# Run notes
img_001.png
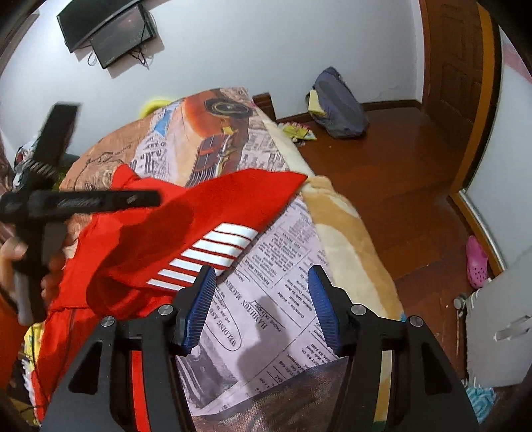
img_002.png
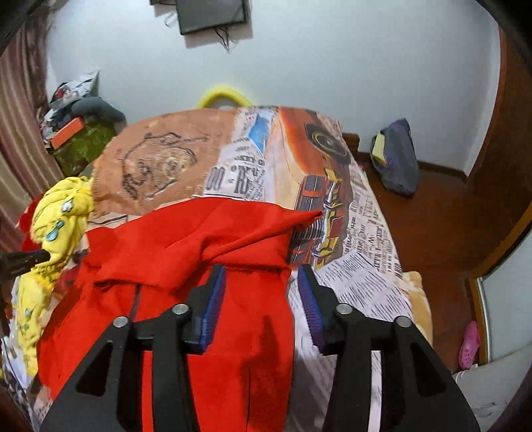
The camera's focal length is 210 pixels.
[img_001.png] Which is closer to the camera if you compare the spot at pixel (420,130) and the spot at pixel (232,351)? The spot at pixel (232,351).
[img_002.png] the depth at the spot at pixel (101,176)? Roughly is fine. ~0.45 m.
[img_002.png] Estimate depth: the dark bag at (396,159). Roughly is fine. ~1.01 m.
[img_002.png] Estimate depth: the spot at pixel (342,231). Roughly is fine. ~0.35 m.
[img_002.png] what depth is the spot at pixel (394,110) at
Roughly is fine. ~1.00 m.
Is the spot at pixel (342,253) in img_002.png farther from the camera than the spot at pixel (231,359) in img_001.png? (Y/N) Y.
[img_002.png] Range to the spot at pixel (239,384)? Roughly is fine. ~0.16 m.
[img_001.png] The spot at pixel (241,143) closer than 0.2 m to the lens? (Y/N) N.
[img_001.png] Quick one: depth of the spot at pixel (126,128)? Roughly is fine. ~0.58 m.
